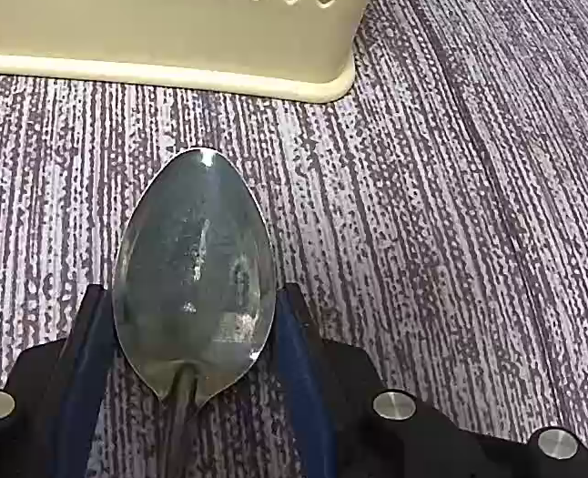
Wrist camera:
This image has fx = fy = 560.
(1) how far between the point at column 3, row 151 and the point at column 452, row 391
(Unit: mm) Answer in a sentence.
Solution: The distance separating the point at column 3, row 151 and the point at column 452, row 391 is roughly 137 mm.
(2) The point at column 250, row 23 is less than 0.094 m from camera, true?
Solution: nope
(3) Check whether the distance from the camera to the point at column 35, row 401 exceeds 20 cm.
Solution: nope
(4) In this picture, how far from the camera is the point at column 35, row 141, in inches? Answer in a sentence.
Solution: The z-distance from the camera to the point at column 35, row 141 is 5.7 in.
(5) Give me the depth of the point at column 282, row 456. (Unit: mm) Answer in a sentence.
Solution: The point at column 282, row 456 sits 120 mm from the camera.
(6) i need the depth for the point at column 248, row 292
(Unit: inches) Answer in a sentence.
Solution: The camera sees the point at column 248, row 292 at a depth of 4.7 in.
